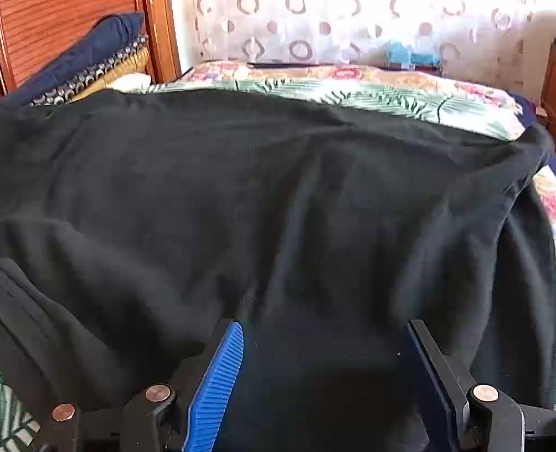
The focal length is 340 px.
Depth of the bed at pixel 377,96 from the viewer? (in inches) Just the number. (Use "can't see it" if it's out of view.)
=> 13.5
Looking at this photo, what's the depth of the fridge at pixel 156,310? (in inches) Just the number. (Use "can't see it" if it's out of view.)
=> can't see it
